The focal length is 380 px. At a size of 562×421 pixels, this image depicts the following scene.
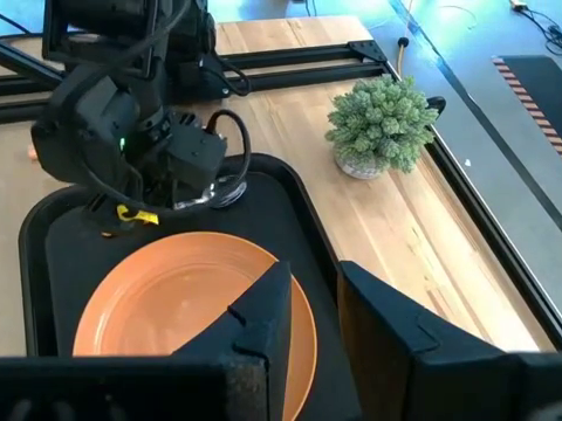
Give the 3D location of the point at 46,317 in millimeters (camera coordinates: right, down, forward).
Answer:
(-253, 115, 406)

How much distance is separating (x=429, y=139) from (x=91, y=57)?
438mm

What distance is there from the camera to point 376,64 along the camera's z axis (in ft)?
2.343

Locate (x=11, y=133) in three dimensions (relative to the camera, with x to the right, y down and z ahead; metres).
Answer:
(-0.373, -0.106, 0.522)

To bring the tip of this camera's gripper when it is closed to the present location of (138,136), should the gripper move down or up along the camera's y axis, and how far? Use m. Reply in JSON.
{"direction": "up", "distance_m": 0.087}

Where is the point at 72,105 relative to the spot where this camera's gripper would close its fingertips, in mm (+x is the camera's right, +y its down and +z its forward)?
(-147, -87, 137)

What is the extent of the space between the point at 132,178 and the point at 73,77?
90 millimetres

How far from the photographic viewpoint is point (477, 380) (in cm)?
4.4

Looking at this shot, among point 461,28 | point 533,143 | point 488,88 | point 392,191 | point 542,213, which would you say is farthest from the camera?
point 461,28

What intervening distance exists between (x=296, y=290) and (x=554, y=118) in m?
2.388

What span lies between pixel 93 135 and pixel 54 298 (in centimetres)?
25.7

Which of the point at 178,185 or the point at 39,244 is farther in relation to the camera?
the point at 39,244

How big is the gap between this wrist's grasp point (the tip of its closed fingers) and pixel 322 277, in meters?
0.397

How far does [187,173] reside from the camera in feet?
1.225

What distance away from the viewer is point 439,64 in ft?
7.322

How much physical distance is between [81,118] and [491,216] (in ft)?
1.886

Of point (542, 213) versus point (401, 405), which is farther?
point (542, 213)

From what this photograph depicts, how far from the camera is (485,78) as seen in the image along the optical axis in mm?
2237

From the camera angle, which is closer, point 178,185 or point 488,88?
point 178,185

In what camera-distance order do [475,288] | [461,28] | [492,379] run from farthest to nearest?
[461,28] → [475,288] → [492,379]

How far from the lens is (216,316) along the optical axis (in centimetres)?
44.2

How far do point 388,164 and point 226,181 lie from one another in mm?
225

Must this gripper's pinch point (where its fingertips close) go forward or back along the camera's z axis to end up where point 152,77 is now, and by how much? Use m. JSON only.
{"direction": "forward", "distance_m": 0.186}

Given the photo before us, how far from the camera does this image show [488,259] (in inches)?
22.15

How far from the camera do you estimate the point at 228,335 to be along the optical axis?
64 millimetres

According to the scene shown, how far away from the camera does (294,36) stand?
74.1cm

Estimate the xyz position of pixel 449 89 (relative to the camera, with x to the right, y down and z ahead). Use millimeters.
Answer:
(946, -683, 2129)
